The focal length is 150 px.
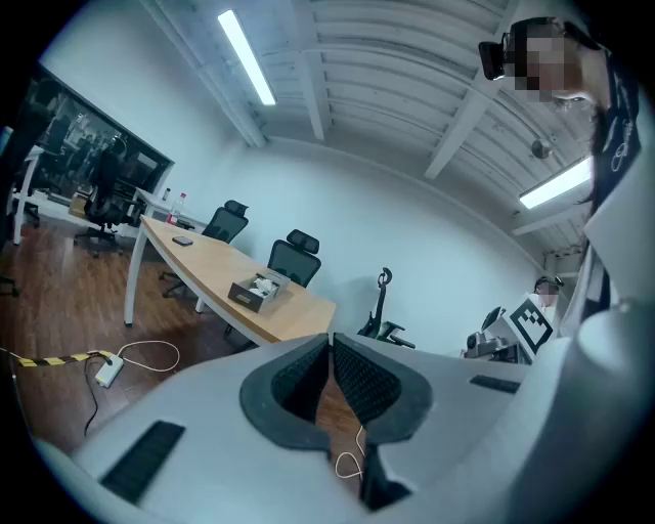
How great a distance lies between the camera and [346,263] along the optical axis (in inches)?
76.39

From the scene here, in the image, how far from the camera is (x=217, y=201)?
7.358 feet

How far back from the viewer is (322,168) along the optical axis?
2.11 m

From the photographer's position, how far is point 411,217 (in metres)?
1.89

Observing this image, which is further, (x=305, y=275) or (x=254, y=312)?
(x=305, y=275)

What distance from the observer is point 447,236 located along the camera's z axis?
1801 millimetres

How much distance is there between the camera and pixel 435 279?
176.9cm

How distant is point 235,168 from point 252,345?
287.0 cm

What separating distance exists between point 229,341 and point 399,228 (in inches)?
89.17

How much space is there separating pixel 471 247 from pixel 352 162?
6.992ft

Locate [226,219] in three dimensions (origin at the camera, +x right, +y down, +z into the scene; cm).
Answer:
(-128.5, -51.7, 170.5)

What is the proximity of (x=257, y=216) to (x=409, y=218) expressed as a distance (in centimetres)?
217.4

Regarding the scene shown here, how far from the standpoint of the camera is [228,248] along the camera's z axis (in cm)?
115.6

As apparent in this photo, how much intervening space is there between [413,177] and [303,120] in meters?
2.01

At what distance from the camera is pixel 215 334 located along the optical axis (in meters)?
1.11

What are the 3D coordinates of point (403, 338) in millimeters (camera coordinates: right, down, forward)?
(944, 985, 1722)

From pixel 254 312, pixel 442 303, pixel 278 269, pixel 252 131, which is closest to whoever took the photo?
pixel 254 312

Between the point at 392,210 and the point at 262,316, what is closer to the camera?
the point at 262,316

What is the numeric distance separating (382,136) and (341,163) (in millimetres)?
724

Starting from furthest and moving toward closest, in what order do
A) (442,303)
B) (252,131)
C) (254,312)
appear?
1. (252,131)
2. (442,303)
3. (254,312)

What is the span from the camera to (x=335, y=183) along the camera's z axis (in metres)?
2.06

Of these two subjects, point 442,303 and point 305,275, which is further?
point 442,303

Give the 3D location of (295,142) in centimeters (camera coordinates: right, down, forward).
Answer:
(-56.5, -198.0, 219.6)
